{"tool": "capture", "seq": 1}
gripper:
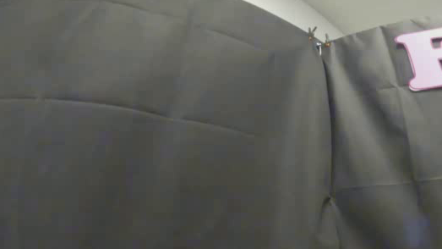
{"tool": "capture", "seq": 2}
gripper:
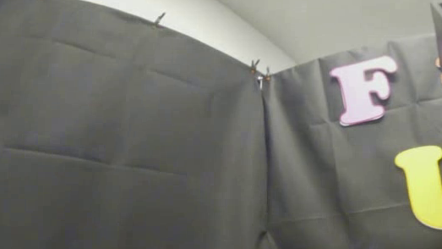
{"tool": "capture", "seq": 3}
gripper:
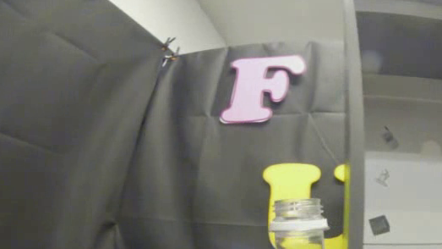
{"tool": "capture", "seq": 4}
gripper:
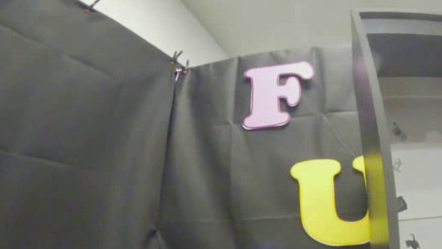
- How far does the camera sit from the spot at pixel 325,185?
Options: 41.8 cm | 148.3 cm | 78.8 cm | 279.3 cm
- 78.8 cm
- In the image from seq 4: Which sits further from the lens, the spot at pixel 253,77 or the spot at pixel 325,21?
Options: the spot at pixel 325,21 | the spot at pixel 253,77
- the spot at pixel 325,21
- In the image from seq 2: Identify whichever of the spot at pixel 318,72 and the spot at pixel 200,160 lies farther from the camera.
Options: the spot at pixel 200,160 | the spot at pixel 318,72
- the spot at pixel 318,72
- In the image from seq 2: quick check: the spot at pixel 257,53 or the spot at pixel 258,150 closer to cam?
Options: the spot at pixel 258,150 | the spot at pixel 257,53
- the spot at pixel 258,150
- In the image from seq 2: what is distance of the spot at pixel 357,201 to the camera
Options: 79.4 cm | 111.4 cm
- 79.4 cm
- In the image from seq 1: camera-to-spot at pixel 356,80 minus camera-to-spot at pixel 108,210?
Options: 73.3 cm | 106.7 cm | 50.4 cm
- 50.4 cm
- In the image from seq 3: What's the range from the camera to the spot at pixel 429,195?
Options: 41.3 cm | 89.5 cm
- 41.3 cm
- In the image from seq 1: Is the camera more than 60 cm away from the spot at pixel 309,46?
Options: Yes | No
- Yes
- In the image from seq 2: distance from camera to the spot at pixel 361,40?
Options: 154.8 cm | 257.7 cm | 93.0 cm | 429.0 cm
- 257.7 cm
